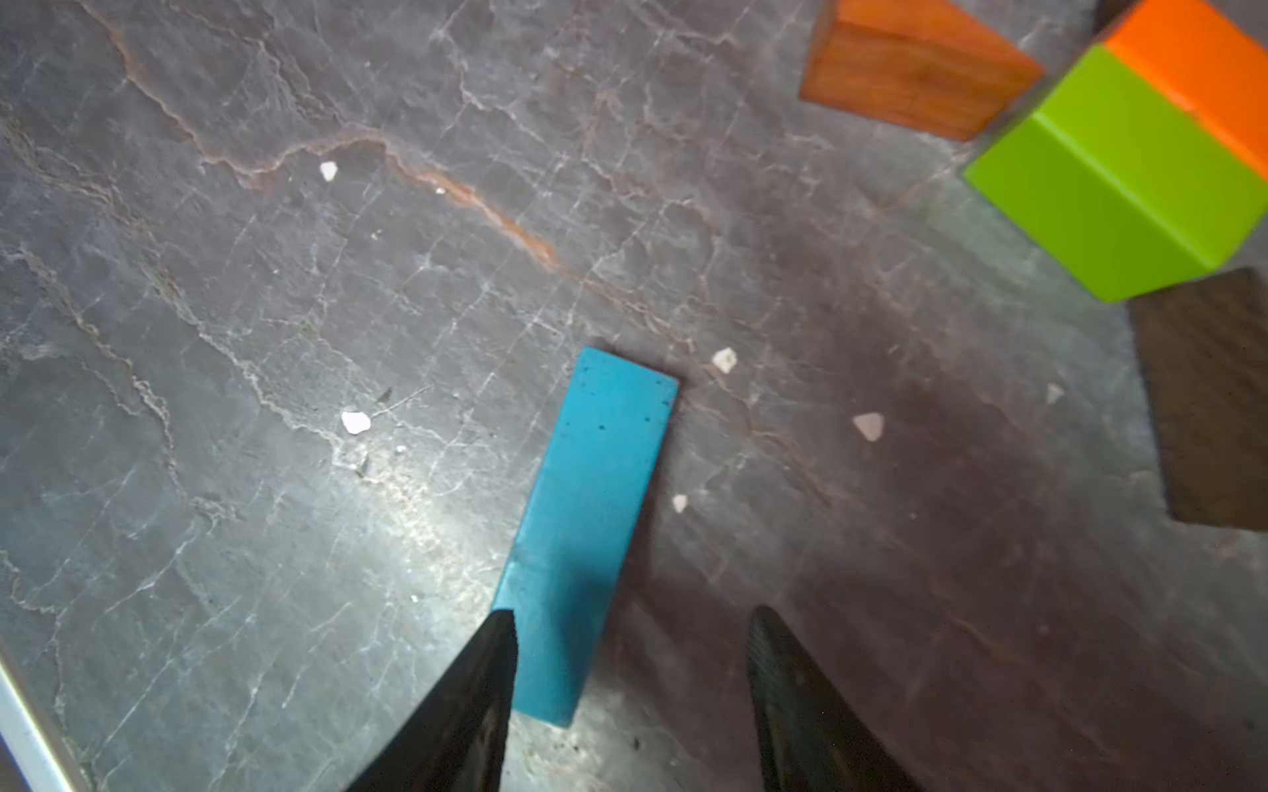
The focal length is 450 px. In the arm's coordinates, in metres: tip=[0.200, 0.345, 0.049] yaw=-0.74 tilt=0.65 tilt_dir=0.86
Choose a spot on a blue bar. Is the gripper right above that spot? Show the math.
Blue bar: at (590, 495)
Where the gripper would land: (631, 597)
Error right in the image ≈ -0.011 m
Error up in the image ≈ 0.027 m
Image right, in the arm's axes = (cos(yaw), sin(yaw)) = (cos(-0.74), sin(-0.74)) = (0.738, -0.674)
Image up, in the arm's axes = (-sin(yaw), cos(yaw)) = (0.674, 0.738)
Move = error right × image right + error up × image up = -0.011 × (0.738, -0.674) + 0.027 × (0.674, 0.738) = (0.010, 0.027) m
Goal = tip + move = (0.200, 0.345) + (0.010, 0.027) = (0.210, 0.372) m
Length of the move = √(0.010² + 0.027²) = 0.029 m
Lined up (within 0.02 m)? 0.029 ≥ 0.02, so no
